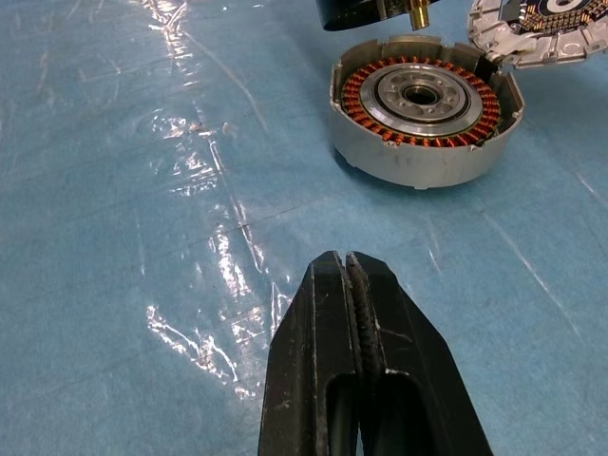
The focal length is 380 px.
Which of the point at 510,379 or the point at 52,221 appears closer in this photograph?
the point at 510,379

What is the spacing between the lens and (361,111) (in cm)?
17.7

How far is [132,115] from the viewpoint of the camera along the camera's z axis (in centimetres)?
22.7

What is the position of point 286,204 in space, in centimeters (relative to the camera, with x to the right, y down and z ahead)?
(-0.6, -1.3, 18.3)

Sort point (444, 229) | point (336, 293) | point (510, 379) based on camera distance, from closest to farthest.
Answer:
point (336, 293) → point (510, 379) → point (444, 229)

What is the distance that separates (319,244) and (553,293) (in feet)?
0.325

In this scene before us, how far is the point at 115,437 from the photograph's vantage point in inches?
5.23

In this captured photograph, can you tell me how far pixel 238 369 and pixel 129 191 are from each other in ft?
0.362

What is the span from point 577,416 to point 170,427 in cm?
14.4

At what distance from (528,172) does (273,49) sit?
181 millimetres

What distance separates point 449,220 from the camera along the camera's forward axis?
176mm

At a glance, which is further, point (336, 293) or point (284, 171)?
point (284, 171)

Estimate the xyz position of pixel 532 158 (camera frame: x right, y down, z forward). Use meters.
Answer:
(0.123, -0.039, 0.196)

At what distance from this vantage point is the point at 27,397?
0.141 metres

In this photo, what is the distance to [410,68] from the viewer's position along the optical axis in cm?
19.3

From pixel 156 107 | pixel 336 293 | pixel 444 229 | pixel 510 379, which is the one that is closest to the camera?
pixel 336 293

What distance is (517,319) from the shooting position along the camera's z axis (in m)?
0.149

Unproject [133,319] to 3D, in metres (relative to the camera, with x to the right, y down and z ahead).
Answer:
(-0.069, 0.037, 0.157)

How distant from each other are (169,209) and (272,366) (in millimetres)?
138

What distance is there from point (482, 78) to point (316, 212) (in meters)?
0.112

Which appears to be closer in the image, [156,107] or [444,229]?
[444,229]

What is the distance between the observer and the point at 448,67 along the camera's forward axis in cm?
19.8

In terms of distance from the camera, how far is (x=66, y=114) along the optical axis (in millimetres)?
231
